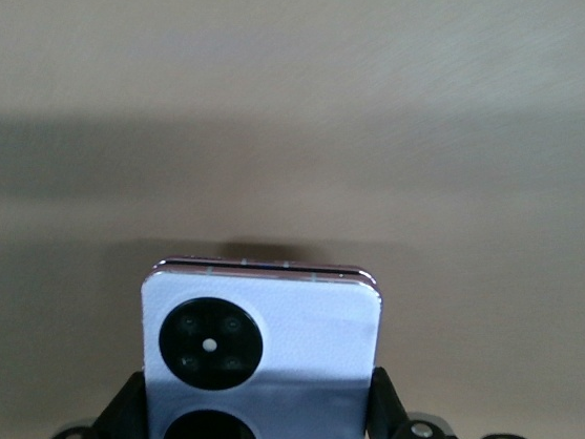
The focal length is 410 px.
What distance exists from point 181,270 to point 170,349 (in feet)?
0.083

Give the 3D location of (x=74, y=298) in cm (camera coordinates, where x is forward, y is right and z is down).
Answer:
(16.6, -9.1, 3.3)

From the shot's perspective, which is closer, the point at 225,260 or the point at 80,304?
the point at 225,260

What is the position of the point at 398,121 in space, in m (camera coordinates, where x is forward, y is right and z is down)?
(0.154, 0.040, -0.037)

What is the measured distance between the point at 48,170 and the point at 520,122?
180mm

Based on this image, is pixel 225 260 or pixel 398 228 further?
pixel 398 228

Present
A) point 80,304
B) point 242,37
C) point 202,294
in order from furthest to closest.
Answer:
point 80,304 > point 242,37 > point 202,294

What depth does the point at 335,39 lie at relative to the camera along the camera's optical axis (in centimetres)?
14.6

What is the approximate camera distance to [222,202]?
0.520 ft

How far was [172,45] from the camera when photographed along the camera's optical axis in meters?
0.144

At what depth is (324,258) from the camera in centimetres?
16.6

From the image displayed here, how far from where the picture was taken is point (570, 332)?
0.179 m

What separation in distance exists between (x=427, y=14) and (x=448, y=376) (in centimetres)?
15.0

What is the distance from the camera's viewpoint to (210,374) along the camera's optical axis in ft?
0.416

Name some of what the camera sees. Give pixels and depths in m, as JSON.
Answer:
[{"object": "phone", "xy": [260, 373], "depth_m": 0.128}]

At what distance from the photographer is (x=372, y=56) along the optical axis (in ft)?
0.485

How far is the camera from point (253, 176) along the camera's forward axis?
157mm

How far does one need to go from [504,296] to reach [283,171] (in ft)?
0.357
